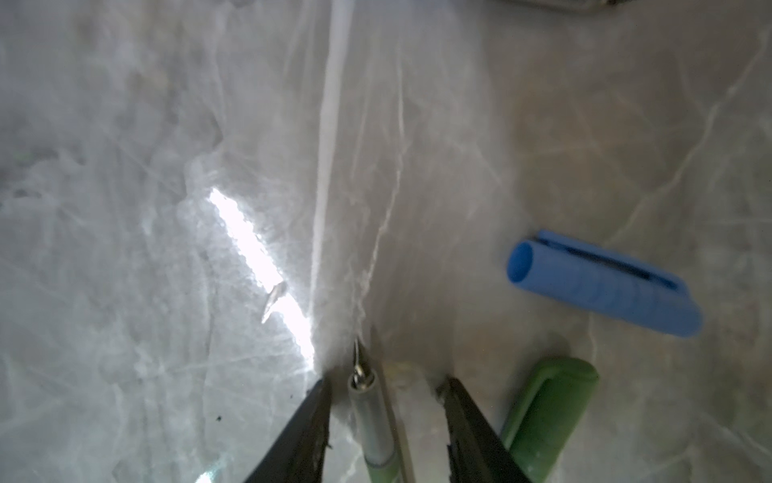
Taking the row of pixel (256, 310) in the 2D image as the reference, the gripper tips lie below it.
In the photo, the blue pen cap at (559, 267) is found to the right of the gripper.
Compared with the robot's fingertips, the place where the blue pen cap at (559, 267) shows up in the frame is higher.
